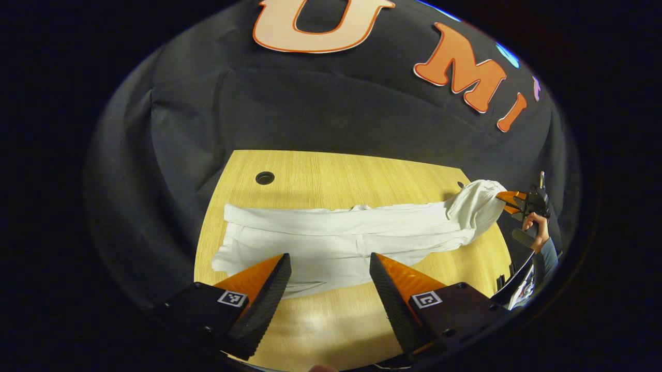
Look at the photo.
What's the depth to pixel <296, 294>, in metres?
0.247 metres

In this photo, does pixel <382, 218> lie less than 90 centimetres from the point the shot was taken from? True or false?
true

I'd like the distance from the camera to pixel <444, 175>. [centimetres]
68.8 centimetres

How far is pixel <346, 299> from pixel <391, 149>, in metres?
0.570 metres

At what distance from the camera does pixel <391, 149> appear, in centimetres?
58.7 centimetres

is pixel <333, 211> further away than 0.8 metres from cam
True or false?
false

